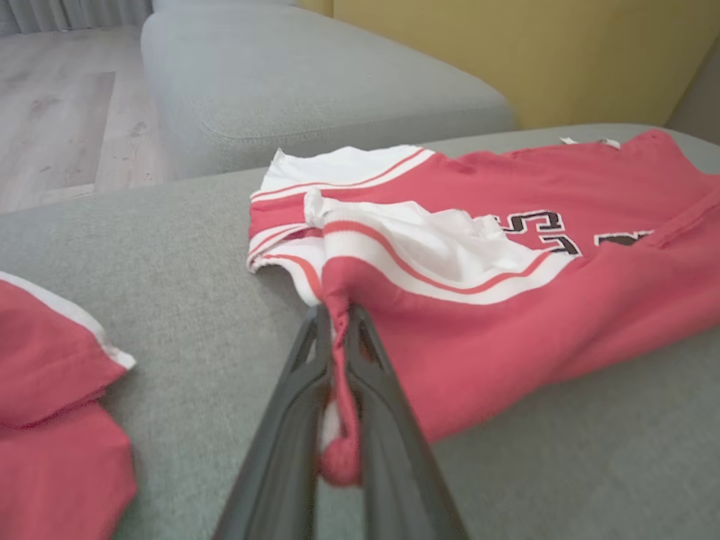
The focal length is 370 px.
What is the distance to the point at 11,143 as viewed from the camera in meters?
1.125

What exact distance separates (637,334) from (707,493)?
0.216ft

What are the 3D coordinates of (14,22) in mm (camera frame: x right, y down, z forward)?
(-2426, -1756, 2354)

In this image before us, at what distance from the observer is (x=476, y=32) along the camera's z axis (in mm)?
773

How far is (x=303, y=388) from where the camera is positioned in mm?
73

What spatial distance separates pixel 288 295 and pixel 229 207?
0.353 ft

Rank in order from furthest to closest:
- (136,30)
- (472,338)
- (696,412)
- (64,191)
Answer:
(136,30)
(64,191)
(696,412)
(472,338)

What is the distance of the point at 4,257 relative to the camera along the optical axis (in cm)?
20.8

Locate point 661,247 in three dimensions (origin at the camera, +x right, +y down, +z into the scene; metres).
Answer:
(0.191, -0.014, 0.239)

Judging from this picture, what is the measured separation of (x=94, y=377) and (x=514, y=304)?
17.1cm

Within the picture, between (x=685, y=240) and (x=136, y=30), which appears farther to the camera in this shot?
(x=136, y=30)

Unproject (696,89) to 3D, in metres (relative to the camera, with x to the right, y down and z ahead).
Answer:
(0.638, -0.343, 0.713)

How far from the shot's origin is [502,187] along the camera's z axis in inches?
11.31

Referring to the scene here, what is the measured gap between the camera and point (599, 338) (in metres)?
0.159

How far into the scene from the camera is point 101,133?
121.8 cm

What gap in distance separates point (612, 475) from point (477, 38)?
85.1cm

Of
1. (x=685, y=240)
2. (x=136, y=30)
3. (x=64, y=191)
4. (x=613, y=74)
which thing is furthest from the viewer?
(x=136, y=30)

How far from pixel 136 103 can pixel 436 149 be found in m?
1.544

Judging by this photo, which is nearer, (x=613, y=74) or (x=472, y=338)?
(x=472, y=338)

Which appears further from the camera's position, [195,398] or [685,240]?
[685,240]

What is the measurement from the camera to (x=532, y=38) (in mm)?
661

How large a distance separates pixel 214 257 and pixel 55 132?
1466 mm

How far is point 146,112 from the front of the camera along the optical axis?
137.1 cm
